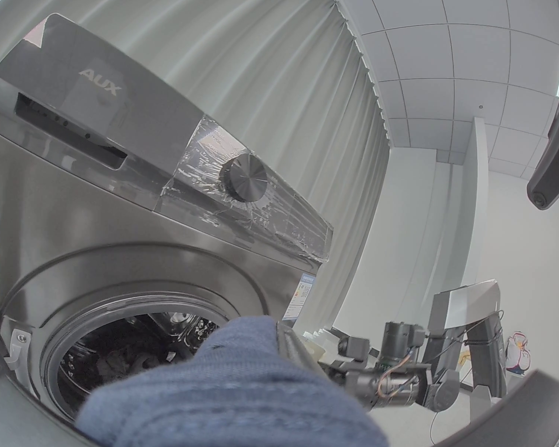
Operator: Point 247,168 vs point 394,134: is the first one farther from the camera?
Options: Yes | No
Robot: No
Operator: Need to know the nearer one: point 328,291 or point 350,89.
Options: point 350,89 | point 328,291
Robot: point 350,89
Operator: Relative to the camera, is point 360,87 nearer than point 406,266?
Options: Yes | No
Robot: Yes
